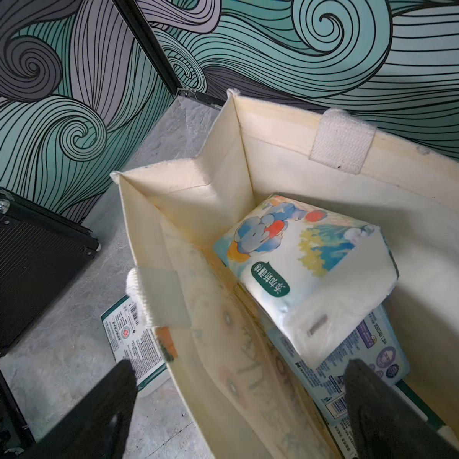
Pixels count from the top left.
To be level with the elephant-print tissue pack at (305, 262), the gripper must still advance 3.4 in.
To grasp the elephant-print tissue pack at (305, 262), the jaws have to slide right.
